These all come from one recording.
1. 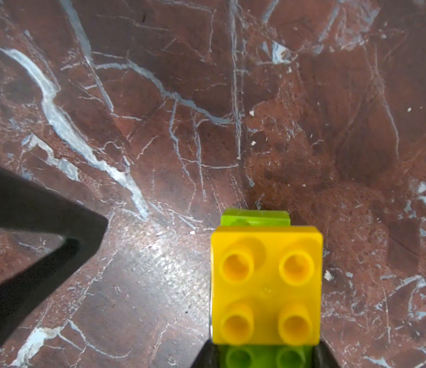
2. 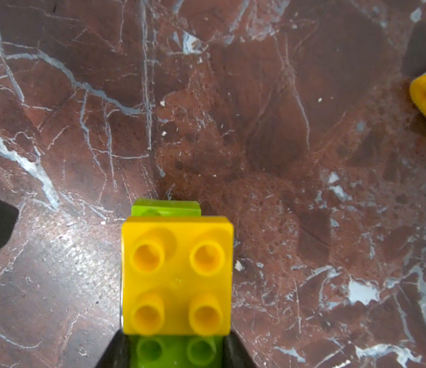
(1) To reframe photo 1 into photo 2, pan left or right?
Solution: Right.
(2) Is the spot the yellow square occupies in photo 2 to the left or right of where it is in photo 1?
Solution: Left.
